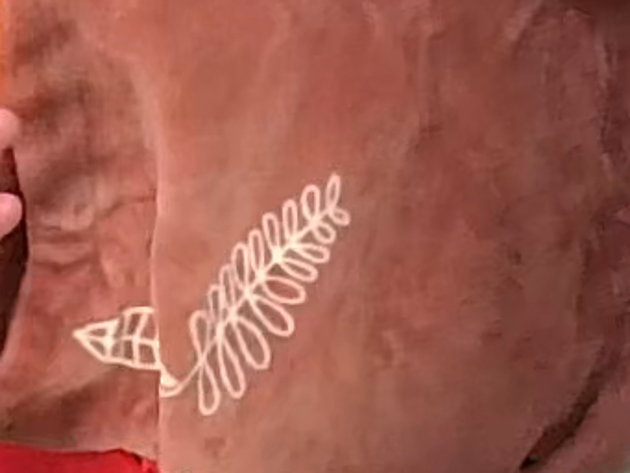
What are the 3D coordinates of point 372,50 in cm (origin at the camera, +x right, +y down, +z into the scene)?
(2.8, -9.2, 50.5)

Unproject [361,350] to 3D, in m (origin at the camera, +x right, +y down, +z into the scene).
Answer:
(0.024, 0.057, 0.537)

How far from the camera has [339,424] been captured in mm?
550

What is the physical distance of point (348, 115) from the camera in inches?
19.60

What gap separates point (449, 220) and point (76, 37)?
0.673 feet

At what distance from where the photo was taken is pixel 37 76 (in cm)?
46.1

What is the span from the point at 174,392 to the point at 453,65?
0.21 m

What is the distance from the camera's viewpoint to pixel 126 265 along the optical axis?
20.10 inches

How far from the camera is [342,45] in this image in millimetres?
499

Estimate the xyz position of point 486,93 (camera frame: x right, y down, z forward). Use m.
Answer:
(0.087, -0.073, 0.522)

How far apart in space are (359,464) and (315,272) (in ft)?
0.39

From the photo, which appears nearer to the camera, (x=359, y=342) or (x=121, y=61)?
(x=121, y=61)

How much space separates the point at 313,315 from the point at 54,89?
6.50 inches

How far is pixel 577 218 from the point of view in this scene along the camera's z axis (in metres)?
0.55

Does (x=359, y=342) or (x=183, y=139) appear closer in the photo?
(x=183, y=139)

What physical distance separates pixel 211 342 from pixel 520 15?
22.5cm

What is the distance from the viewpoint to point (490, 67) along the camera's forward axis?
0.52 m

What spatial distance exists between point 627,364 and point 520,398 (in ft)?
0.22

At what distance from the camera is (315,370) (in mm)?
531

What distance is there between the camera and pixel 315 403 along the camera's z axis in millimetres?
540
